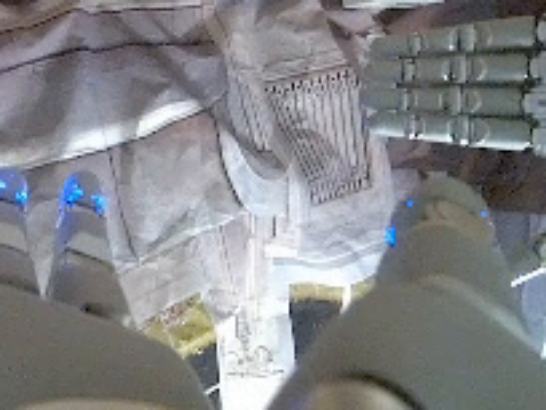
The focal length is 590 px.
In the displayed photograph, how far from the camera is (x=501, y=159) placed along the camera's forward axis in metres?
1.234

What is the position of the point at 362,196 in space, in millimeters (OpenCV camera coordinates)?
(123, -15, 1013)

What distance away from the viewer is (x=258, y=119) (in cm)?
89.9

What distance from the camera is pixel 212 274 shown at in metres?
0.868

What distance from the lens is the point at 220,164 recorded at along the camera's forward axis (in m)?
0.864

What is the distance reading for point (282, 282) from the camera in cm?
96.7

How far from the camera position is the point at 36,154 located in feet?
2.181

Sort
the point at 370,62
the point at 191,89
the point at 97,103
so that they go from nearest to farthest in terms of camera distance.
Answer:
the point at 370,62, the point at 97,103, the point at 191,89

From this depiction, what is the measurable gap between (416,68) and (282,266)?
0.534m

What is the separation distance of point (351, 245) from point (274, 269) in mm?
127

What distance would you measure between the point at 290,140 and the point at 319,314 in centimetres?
25.4

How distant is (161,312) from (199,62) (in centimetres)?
32.0

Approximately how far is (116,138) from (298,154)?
29.4 centimetres

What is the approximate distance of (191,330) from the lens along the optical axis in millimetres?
806

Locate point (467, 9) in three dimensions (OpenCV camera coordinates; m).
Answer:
(0.317, -0.321, 1.184)

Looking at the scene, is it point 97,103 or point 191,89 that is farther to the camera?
point 191,89

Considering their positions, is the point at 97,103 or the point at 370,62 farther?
the point at 97,103

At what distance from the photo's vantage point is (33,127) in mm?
668

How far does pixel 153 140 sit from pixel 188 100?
71 millimetres

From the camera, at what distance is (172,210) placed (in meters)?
0.829

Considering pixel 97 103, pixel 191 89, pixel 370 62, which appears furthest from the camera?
pixel 191 89

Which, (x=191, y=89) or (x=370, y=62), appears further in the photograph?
(x=191, y=89)

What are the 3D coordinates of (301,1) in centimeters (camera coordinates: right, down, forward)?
(3.8, -28.9, 95.3)
